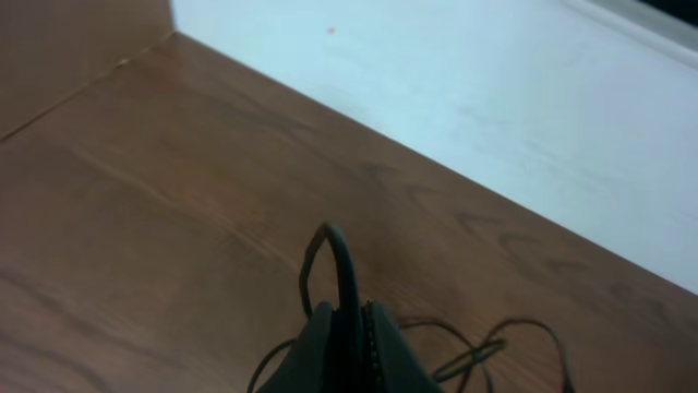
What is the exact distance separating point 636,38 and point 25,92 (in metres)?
0.888

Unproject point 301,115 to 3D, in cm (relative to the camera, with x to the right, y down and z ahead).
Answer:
(-10.2, -16.9, 72.8)

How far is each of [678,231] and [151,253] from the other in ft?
2.916

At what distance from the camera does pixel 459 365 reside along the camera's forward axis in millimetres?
532

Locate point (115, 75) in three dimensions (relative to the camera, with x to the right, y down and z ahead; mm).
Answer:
(-451, -231, 669)

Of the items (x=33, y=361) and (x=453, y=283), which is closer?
(x=33, y=361)

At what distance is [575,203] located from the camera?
67.6cm

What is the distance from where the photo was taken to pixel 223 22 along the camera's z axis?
707 millimetres

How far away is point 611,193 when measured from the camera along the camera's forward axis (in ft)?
2.074

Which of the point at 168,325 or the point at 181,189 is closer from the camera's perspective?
the point at 168,325

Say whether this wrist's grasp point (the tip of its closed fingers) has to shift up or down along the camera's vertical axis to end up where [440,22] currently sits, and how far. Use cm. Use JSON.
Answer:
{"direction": "up", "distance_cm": 30.2}

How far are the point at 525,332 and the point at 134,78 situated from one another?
2.778ft

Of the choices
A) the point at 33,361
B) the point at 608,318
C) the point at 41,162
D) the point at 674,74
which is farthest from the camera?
the point at 608,318

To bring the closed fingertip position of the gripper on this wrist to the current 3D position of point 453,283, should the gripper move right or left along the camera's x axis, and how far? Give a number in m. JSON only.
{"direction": "right", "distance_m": 0.175}

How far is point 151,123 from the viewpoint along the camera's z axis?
0.629m

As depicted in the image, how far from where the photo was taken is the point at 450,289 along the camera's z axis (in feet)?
1.956

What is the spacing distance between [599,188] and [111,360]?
2.623 ft

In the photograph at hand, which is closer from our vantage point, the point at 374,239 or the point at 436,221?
the point at 374,239

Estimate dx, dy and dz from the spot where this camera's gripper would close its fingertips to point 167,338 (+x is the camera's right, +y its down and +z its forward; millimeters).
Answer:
(-239, 151, 363)

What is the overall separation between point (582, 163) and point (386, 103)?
1.197 ft

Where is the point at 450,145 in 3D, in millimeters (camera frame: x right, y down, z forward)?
(197, -102, 700)

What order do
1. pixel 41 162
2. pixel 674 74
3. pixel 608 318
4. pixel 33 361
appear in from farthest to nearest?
1. pixel 608 318
2. pixel 41 162
3. pixel 674 74
4. pixel 33 361

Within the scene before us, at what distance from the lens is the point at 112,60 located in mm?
662

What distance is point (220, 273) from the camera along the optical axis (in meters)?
0.519

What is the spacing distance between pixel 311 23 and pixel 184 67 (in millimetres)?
290

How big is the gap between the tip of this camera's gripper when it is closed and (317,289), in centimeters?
46.2

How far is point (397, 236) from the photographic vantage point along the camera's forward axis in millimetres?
628
